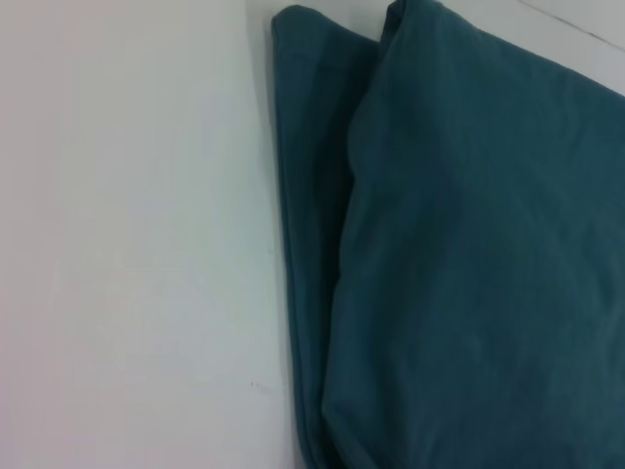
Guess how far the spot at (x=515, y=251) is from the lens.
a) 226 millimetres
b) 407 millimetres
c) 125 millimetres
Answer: a
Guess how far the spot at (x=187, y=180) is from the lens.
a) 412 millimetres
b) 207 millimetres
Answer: b
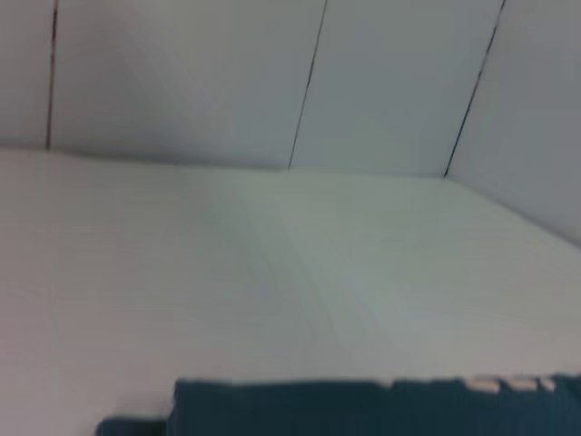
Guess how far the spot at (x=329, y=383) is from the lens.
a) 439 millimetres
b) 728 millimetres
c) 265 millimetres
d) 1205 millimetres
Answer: a
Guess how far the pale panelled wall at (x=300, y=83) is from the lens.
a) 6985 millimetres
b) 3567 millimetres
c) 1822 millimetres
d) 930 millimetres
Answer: d
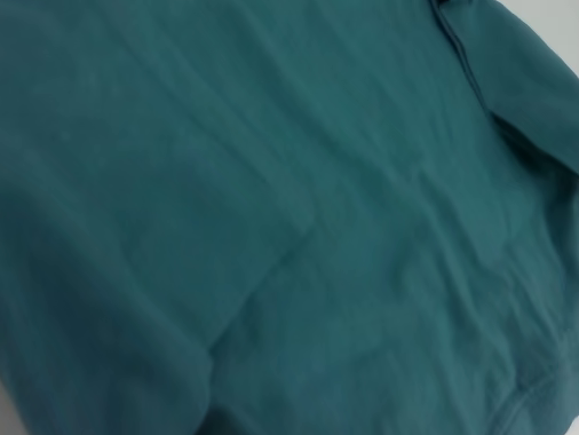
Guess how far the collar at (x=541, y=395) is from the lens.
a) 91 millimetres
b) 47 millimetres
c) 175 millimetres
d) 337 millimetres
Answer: d
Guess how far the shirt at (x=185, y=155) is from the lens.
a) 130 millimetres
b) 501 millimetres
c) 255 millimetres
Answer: c
